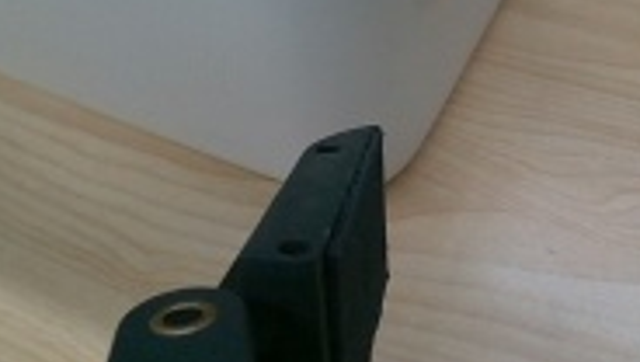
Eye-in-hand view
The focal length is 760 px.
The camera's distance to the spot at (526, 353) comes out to twenty-six centimetres.
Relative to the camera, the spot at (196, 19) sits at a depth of twenty-two centimetres.
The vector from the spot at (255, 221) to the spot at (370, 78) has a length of nine centimetres.
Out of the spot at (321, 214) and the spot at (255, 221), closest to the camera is the spot at (321, 214).
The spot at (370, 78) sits twenty-four centimetres from the camera.
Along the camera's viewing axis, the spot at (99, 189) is thirty-three centimetres out.
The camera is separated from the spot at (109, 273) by thirty-one centimetres.
